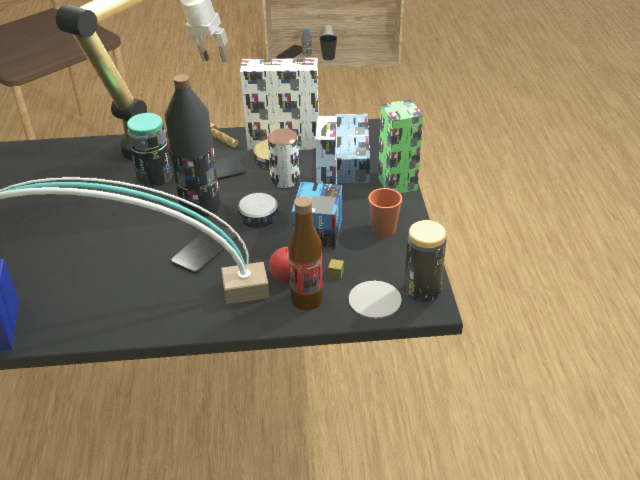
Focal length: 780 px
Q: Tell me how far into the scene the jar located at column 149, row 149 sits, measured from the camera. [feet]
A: 5.6 ft
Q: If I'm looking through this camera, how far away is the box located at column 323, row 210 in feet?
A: 5.0 ft
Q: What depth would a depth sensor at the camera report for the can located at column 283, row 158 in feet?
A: 5.5 ft
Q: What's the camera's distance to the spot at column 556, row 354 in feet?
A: 7.0 ft
